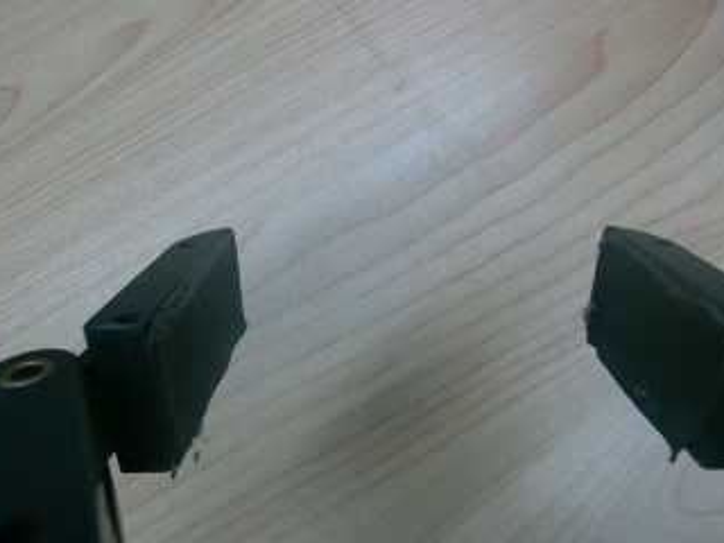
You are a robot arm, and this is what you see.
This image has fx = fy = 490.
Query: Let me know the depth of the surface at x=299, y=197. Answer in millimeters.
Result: 159 millimeters
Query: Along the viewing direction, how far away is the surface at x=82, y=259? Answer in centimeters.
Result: 15.9 centimeters
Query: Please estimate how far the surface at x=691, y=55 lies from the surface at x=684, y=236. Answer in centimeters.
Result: 6.7 centimeters
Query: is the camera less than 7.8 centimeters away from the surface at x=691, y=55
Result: no
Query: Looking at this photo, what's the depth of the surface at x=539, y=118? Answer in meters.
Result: 0.160 meters
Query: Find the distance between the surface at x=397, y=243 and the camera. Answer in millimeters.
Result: 152 millimeters
